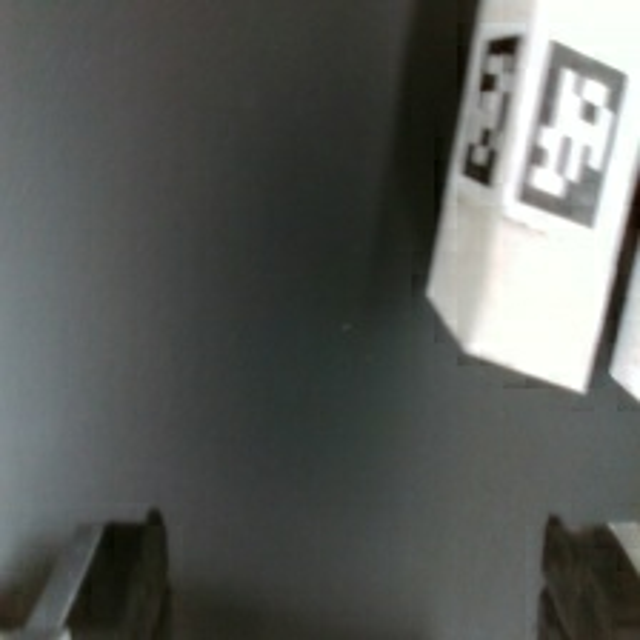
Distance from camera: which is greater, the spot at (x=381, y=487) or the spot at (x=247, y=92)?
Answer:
spot at (x=381, y=487)
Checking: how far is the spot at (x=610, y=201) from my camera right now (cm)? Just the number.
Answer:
10.4
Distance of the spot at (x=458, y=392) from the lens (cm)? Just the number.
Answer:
13.9
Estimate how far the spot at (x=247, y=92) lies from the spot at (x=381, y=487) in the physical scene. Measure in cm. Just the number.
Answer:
7.7
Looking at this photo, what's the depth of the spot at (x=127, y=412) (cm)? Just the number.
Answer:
13.1
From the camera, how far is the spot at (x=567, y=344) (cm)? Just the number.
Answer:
10.7
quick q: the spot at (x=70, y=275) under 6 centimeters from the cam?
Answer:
No.
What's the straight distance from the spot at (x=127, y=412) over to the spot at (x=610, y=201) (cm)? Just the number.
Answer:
12.9
